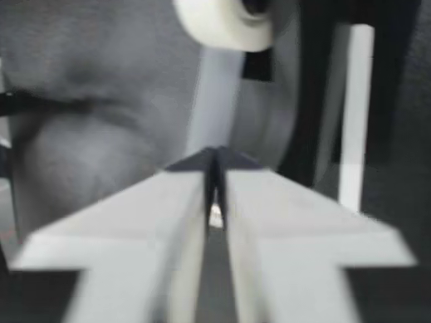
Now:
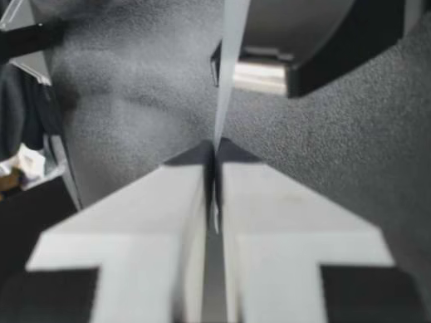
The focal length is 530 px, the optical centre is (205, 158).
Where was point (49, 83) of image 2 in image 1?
[8, 145]
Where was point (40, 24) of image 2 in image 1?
[8, 93]
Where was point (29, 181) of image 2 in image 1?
out of view
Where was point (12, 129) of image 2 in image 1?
out of view
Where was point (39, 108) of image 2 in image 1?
out of view
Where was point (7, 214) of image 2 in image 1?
out of view
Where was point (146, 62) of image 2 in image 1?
[105, 147]
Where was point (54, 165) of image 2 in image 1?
out of view
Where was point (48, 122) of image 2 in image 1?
out of view
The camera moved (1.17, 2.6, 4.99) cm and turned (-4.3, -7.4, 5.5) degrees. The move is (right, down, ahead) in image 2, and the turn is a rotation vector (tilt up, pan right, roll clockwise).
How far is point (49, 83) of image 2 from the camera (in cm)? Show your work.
Same point in image 1: (8, 145)
Lens distortion: small
With the camera's turn undone = (8, 145) rotated by (4.3, 7.4, -5.5) degrees = (80, 121)
Shift in y = 121 - 83 = 38 px
Pixels from centre = 121 - 158 = -37 px
Depth = (focal length * move down - pixels from centre * move ahead) / shift = (530 * 2.6 - (-37) * 4.99) / 38 = (1378 - (-184.63)) / 38 = 1562.63 / 38 = 41.1 cm
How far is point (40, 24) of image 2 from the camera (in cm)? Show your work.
Same point in image 1: (8, 93)
Lens distortion: small
With the camera's turn undone = (8, 93) rotated by (4.3, 7.4, -5.5) degrees = (74, 71)
Shift in y = 71 - 24 = 47 px
Pixels from centre = 71 - 158 = -87 px
Depth = (focal length * move down - pixels from centre * move ahead) / shift = (530 * 2.6 - (-87) * 4.99) / 47 = (1378 - (-434.13)) / 47 = 1812.13 / 47 = 38.6 cm
